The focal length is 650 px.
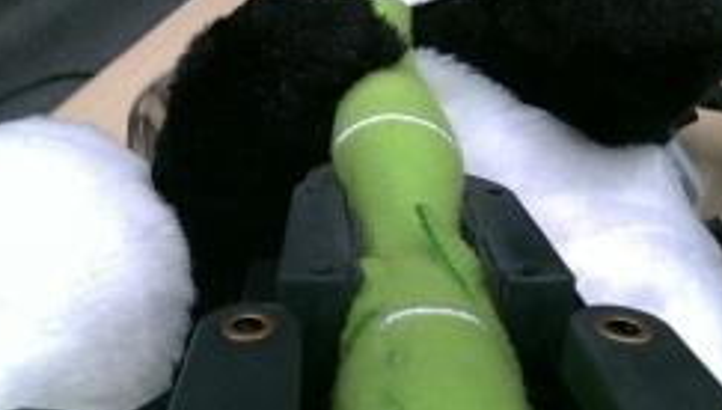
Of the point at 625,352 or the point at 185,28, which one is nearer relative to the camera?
the point at 625,352

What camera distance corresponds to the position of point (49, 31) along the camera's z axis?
164.1 cm

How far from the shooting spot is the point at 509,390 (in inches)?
2.70

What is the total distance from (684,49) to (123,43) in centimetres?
165.3

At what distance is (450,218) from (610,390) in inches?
1.53

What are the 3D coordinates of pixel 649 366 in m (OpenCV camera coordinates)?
(0.029, 0.016, 0.066)

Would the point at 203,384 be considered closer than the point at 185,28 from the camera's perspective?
Yes

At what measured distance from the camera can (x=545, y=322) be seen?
3.20 inches

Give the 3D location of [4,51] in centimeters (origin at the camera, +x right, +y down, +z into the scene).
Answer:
(-90.5, -38.8, 160.1)

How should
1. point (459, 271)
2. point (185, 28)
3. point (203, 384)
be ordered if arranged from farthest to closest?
point (185, 28), point (459, 271), point (203, 384)

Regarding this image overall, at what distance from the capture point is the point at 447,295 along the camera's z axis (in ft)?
0.26

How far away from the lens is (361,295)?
0.08 m

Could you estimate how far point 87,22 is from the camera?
1654 millimetres

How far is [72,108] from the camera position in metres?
0.52

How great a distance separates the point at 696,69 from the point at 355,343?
9.4 cm

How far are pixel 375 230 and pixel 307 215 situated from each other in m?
0.01

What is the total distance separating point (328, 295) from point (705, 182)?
0.42 meters

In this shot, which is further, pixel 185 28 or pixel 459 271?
pixel 185 28

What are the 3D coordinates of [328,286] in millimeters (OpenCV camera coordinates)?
(-4, 10, 78)

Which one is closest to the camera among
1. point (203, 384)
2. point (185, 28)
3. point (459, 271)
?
point (203, 384)

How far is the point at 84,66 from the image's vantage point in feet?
5.06

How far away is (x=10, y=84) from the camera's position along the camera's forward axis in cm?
151.9
